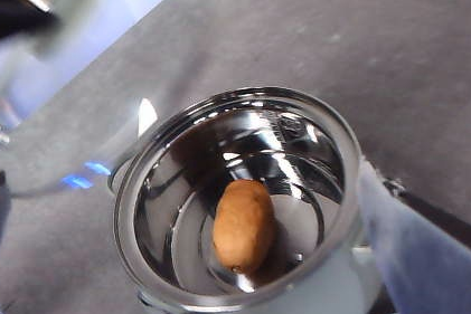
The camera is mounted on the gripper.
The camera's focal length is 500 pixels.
Measured from the fingertips, the lumpy orange-brown potato near (245, 224) is 0.340 m away.
